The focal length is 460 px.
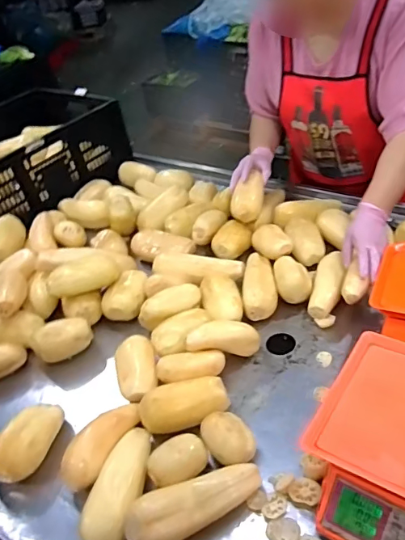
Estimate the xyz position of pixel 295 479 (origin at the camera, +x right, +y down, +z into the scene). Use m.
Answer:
(0.136, 0.305, 0.633)

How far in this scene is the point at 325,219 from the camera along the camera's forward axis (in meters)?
1.064

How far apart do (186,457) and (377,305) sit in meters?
0.394

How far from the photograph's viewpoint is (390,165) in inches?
37.16

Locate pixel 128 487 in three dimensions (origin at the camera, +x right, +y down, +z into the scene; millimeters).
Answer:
(-102, 312, 644)

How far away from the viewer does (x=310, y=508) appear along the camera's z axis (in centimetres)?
61.0

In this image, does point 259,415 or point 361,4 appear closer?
point 259,415

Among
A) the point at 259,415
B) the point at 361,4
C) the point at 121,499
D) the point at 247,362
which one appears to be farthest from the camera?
the point at 361,4

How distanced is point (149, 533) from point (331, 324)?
1.606 feet

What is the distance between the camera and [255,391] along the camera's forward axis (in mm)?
792

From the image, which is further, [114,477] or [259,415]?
[259,415]

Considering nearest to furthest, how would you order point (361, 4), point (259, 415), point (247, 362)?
point (259, 415)
point (247, 362)
point (361, 4)

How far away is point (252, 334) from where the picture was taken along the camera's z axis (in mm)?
825

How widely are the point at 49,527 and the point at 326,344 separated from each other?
0.545 metres

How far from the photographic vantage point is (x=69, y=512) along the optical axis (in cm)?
69.1

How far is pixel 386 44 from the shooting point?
95.4 centimetres

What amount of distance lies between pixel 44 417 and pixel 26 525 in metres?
0.160

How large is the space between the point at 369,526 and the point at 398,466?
8.6 cm

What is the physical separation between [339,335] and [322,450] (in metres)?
0.326

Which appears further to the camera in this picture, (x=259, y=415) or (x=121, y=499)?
(x=259, y=415)

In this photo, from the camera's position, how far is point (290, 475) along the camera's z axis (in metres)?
0.645

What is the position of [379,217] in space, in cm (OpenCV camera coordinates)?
(35.6, -10.2, 89.5)

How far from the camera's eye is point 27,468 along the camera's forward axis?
0.701 meters
